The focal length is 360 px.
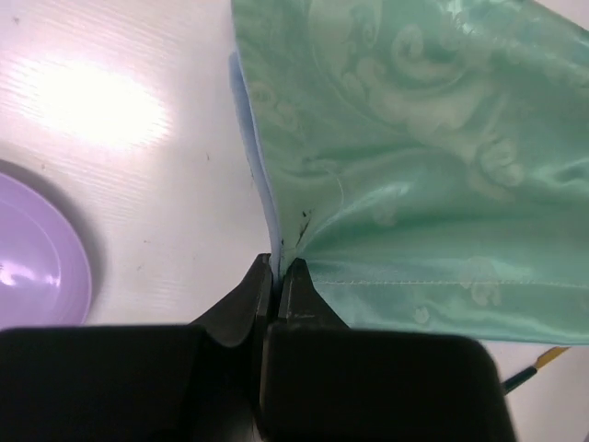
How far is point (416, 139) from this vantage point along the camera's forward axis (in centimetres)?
32.3

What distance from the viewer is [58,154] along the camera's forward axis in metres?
0.292

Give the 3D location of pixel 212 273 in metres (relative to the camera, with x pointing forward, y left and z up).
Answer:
(0.357, 0.081, -0.048)

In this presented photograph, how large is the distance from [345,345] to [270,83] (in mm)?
280

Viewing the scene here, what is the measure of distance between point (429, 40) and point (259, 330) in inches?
12.68

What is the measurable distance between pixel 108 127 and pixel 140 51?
0.219 feet

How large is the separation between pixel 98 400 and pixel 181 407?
1.1 cm

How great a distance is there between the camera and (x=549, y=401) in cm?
58.5

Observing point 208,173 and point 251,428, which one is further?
point 208,173

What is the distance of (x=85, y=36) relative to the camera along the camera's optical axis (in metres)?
0.274

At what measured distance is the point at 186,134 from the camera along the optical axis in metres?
0.315

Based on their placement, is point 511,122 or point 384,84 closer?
point 384,84

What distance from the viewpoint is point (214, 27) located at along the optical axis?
11.67 inches

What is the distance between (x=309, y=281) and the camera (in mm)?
114

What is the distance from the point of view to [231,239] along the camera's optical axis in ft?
1.158

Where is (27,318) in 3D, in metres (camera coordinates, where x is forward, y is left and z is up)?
(0.318, 0.238, -0.083)

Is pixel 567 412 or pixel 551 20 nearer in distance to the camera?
pixel 551 20

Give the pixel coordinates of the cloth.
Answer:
(414, 166)
